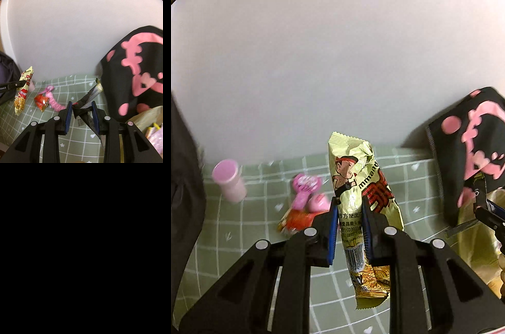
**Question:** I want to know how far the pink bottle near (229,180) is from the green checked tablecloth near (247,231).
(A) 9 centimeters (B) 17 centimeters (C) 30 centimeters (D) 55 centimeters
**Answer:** A

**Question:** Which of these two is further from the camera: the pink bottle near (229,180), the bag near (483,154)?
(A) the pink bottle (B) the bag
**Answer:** B

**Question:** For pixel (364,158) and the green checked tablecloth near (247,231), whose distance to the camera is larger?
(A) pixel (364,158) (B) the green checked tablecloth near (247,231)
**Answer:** B

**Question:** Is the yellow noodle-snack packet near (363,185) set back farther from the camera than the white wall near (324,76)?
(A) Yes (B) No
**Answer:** B

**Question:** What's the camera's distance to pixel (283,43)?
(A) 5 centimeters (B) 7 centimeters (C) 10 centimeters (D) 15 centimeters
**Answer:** D

